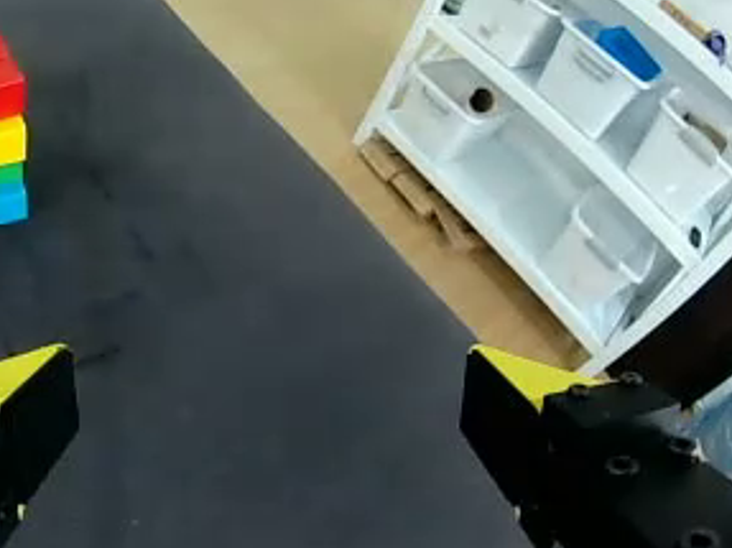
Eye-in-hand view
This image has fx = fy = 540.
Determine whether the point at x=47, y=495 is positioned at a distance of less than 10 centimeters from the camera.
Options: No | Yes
No

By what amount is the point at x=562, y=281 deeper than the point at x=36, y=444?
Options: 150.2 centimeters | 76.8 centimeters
150.2 centimeters

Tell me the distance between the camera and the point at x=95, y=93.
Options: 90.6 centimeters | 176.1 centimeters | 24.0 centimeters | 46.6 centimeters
46.6 centimeters

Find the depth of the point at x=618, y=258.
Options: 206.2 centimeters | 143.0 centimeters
143.0 centimeters

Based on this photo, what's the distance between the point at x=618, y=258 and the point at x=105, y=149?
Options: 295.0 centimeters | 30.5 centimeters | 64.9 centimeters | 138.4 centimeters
138.4 centimeters

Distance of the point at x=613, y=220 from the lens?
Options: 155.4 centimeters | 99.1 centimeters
155.4 centimeters

